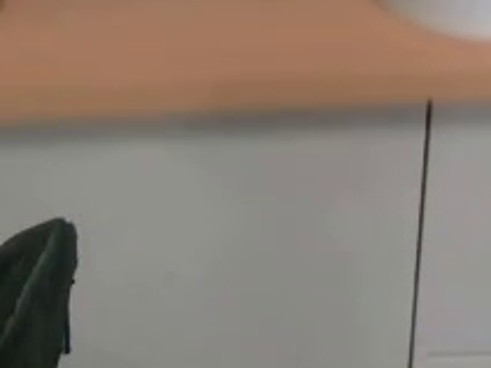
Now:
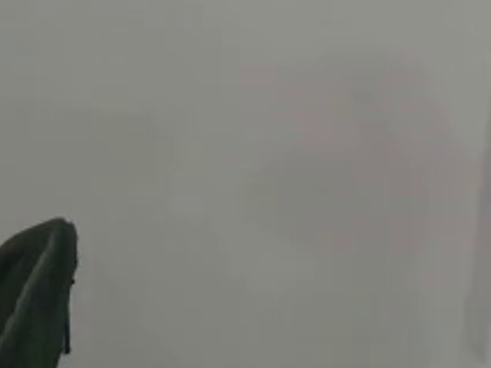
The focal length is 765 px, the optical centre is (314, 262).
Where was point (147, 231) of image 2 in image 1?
out of view
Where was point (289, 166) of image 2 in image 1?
out of view
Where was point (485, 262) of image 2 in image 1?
out of view
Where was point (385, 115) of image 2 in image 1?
out of view
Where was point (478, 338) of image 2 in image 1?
out of view
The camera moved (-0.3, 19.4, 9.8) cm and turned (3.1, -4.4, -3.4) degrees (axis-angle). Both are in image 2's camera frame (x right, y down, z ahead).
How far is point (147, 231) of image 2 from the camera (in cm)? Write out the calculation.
Match in image 1: out of view, so can't triangulate
Estimated depth ≈ 46.8 cm
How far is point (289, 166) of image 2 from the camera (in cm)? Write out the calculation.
Match in image 1: out of view, so can't triangulate
Estimated depth ≈ 42.7 cm
